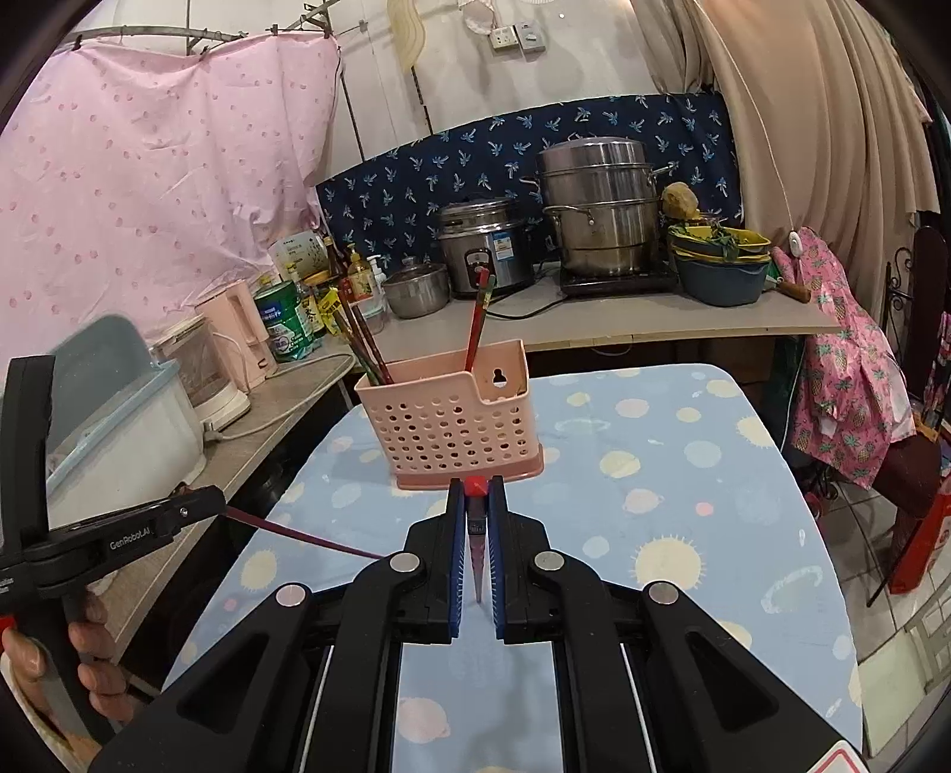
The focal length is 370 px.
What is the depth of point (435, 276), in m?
0.93
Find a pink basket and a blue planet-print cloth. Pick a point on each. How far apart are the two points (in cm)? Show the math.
Pink basket: at (447, 422), depth ≈ 38.9 cm
Blue planet-print cloth: at (665, 478), depth ≈ 35.5 cm
Gap in the image plane ≈ 24.3 cm
Depth gap = 38.9 − 35.5 = 3.4 cm
Distance = √(gap in the image plane² + depth gap²) = √(24.3² + 3.4²) = 24.5 cm
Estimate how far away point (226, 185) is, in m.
0.76
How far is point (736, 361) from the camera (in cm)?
68.3
